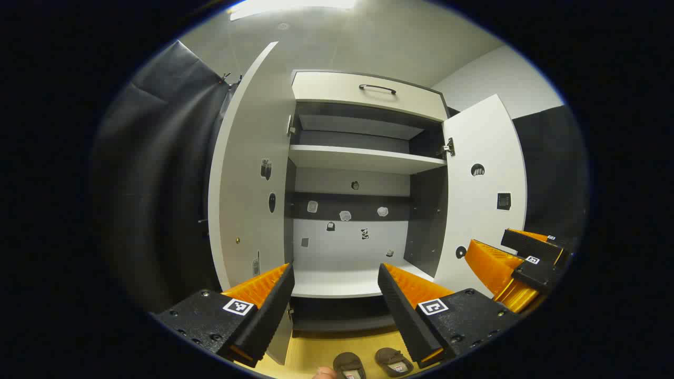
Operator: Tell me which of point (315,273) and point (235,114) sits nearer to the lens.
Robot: point (235,114)
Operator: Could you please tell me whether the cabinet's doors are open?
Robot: Yes, they are open.
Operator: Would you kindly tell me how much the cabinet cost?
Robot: Sorry, the photo can't show that.
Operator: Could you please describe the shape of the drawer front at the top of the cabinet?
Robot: It looks like a wide rectangle, slightly curved by the lens.
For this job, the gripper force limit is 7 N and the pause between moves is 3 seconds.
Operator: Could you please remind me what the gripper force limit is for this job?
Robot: The gripper force limit for this job is 7 N.
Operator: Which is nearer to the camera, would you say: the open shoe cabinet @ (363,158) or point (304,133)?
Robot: open shoe cabinet @ (363,158)
